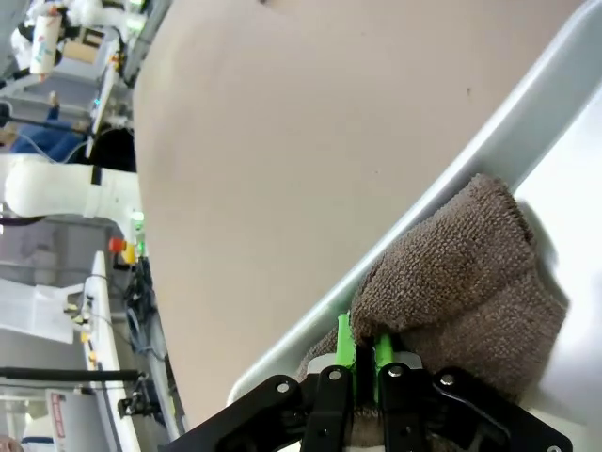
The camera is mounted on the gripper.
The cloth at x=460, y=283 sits 0.107 m from the camera.
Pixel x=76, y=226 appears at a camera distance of 3.172 m.
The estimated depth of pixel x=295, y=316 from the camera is 0.204 m.
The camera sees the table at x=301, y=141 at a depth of 0.218 m.
